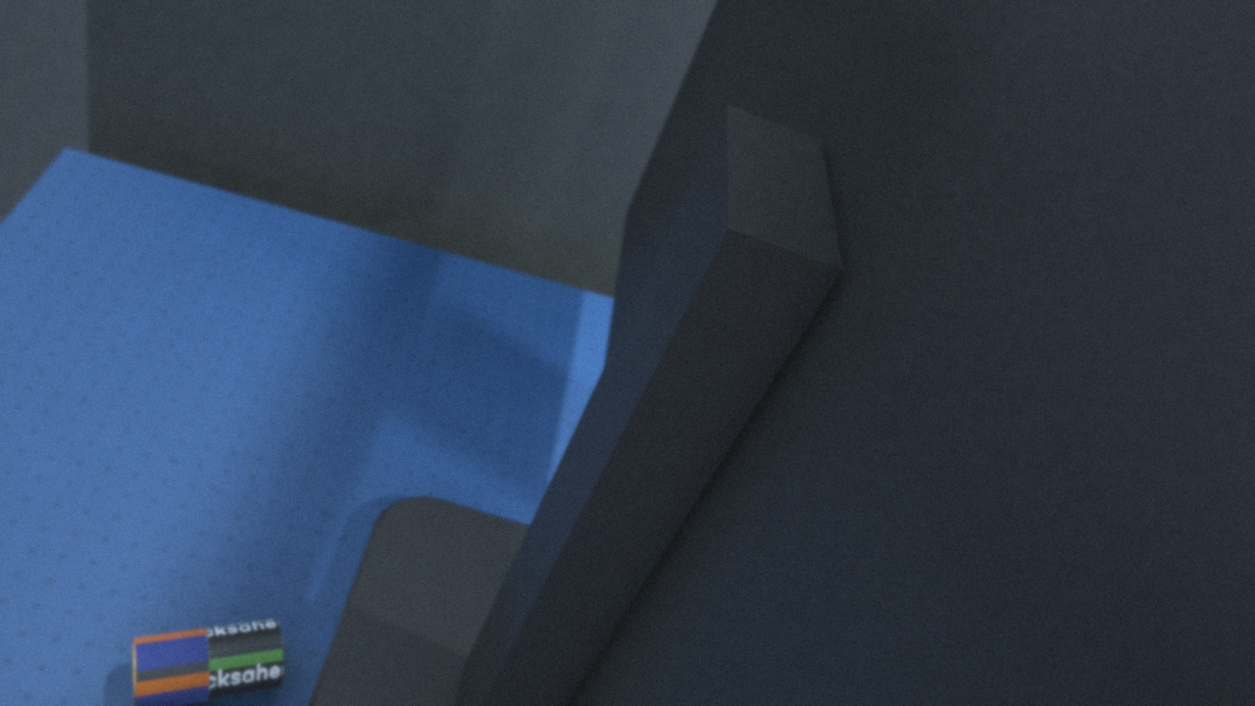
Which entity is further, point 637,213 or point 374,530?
point 637,213

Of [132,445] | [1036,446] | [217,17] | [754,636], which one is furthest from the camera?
[217,17]

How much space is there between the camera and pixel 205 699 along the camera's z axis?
35.1 cm

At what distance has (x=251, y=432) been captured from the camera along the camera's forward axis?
0.455 meters

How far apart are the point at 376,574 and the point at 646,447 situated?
23.0 centimetres

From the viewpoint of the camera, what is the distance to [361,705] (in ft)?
1.213

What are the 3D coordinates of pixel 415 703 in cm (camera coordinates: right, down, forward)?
(-8.4, 13.9, 37.8)

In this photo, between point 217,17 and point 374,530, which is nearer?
point 374,530

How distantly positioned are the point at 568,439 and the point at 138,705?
24.7cm

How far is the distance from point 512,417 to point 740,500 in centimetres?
32.4

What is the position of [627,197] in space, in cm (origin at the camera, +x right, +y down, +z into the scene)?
(0.0, -10.6, 65.0)

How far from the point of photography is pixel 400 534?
432 millimetres

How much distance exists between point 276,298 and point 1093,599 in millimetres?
494

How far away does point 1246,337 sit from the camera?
8.9 cm

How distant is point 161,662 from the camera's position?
34.0 cm

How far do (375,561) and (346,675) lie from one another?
0.179ft

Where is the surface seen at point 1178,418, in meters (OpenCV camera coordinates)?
(0.054, 0.006, 0.094)

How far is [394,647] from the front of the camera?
39.2 centimetres

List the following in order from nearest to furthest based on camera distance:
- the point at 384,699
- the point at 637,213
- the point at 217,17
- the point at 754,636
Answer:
the point at 754,636 → the point at 384,699 → the point at 637,213 → the point at 217,17

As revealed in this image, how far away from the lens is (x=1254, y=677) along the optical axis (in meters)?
0.077

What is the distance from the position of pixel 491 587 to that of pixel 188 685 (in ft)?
0.426

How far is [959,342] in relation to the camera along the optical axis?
0.458ft
